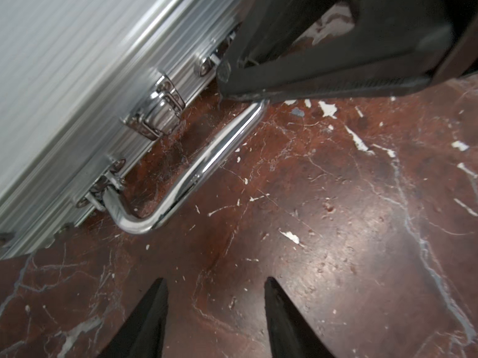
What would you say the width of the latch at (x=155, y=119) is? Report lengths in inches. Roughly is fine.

About 1 in across.

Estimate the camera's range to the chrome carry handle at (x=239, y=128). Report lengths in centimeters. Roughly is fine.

The camera is 10 cm from the chrome carry handle at (x=239, y=128).

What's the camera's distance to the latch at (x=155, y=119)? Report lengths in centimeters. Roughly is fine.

The camera is 11 cm from the latch at (x=155, y=119).

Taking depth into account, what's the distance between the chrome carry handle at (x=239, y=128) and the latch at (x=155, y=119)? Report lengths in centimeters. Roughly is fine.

That's roughly 4 cm.

